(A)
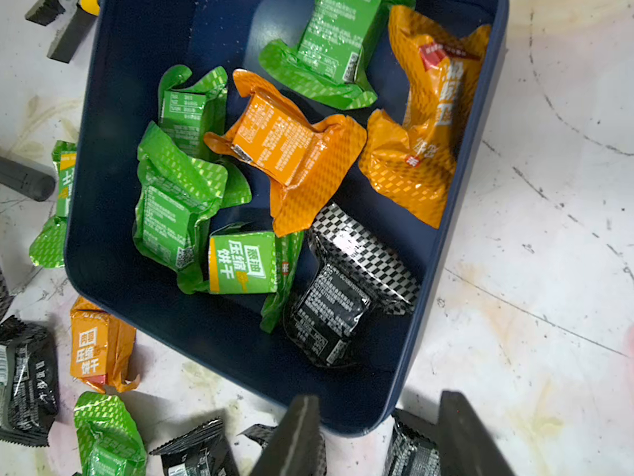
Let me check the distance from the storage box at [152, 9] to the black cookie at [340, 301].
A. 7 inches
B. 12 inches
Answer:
A. 7 inches
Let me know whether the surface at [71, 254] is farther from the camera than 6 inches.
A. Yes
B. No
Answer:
A. Yes
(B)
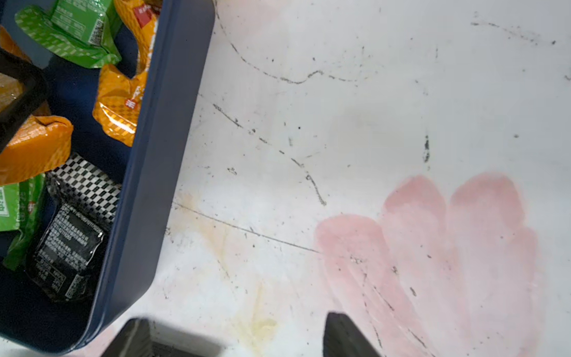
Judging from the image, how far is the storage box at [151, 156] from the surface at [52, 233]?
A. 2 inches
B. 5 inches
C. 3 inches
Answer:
C. 3 inches
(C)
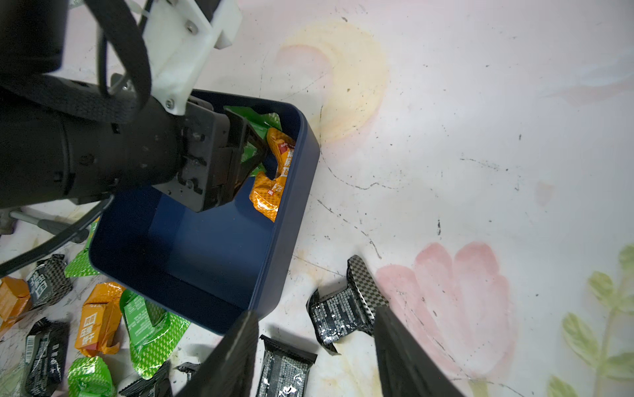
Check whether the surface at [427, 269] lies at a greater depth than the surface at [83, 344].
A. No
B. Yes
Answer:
A. No
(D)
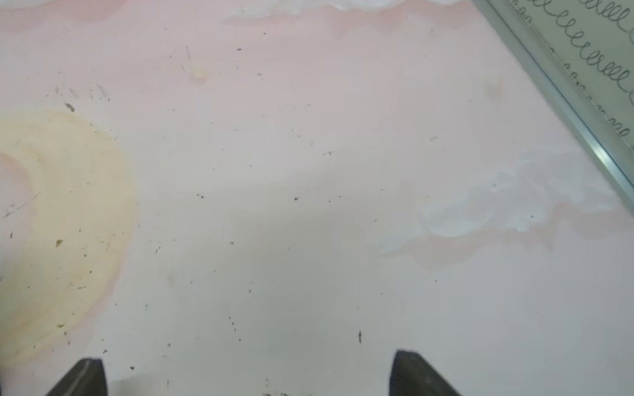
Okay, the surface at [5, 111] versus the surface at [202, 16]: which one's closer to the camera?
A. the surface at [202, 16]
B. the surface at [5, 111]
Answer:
B. the surface at [5, 111]
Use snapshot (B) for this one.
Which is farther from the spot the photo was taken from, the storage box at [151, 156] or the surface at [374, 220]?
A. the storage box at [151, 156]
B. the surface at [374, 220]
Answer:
B. the surface at [374, 220]
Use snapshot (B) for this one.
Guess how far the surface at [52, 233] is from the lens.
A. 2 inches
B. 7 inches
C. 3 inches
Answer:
B. 7 inches
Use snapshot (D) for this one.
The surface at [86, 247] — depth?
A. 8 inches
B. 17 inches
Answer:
A. 8 inches
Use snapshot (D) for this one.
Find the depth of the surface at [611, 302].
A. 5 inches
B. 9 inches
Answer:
B. 9 inches
